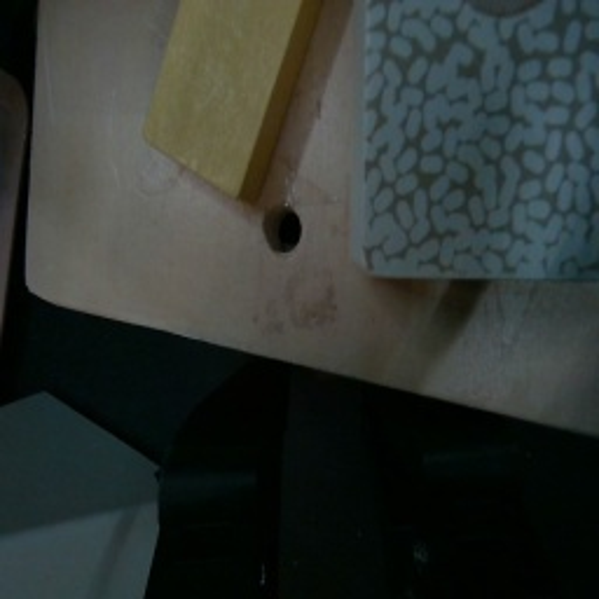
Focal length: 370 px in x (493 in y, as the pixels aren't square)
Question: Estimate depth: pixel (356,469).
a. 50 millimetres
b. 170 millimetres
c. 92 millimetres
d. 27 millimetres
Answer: b

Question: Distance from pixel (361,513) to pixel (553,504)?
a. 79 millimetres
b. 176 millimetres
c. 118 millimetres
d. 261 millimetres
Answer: a

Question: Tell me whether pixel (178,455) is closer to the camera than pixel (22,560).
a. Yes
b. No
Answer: a

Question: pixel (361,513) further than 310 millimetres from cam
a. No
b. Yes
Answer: a

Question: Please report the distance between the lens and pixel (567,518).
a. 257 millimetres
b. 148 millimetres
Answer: b

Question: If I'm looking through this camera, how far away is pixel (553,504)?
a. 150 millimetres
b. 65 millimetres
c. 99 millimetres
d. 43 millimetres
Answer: a

